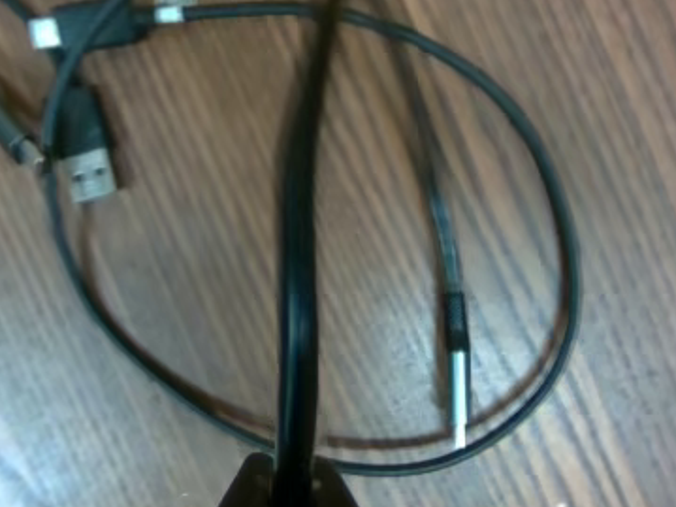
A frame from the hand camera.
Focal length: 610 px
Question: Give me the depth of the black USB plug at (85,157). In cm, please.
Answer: 16.4

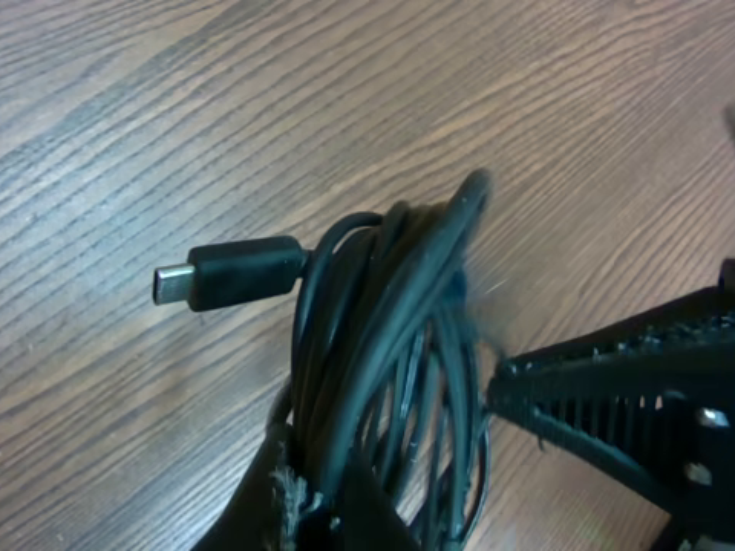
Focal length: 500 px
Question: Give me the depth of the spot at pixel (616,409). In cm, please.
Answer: 17.8

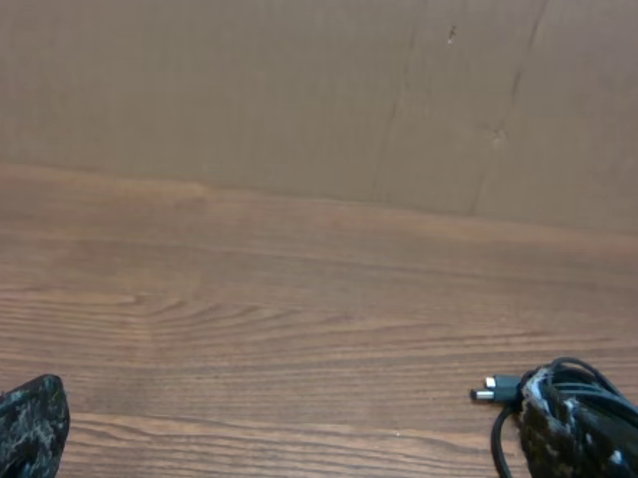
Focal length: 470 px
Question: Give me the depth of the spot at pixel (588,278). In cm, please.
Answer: 55.4

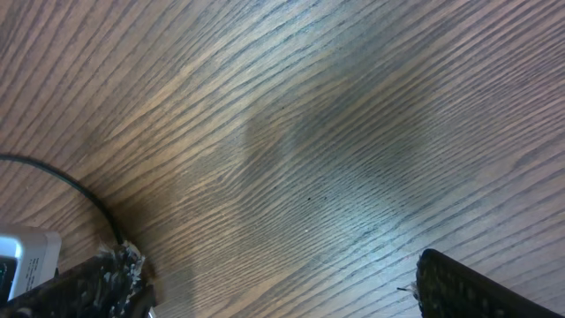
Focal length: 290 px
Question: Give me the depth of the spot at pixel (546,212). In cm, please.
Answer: 17.8

